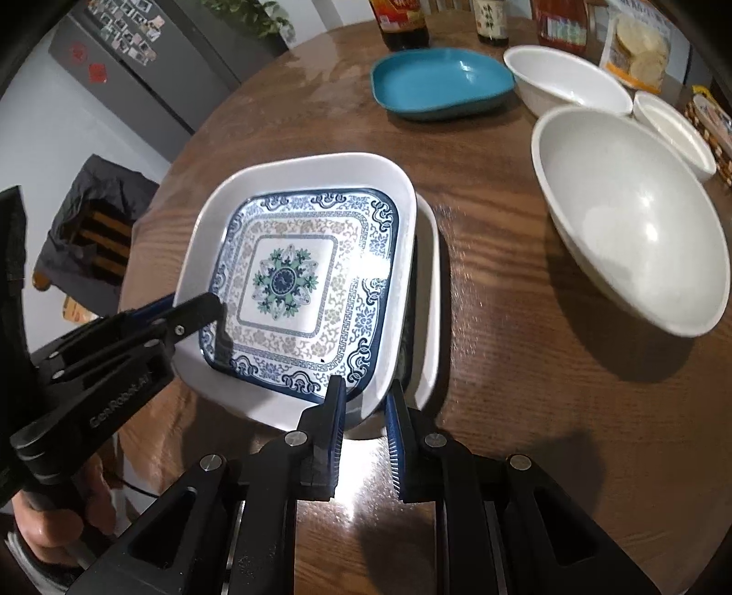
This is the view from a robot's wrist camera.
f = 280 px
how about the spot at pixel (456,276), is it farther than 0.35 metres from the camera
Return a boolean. false
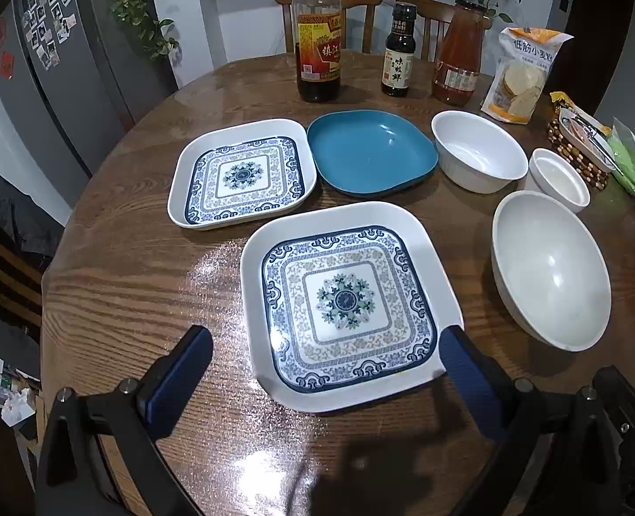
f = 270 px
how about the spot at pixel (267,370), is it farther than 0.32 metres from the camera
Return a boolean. false
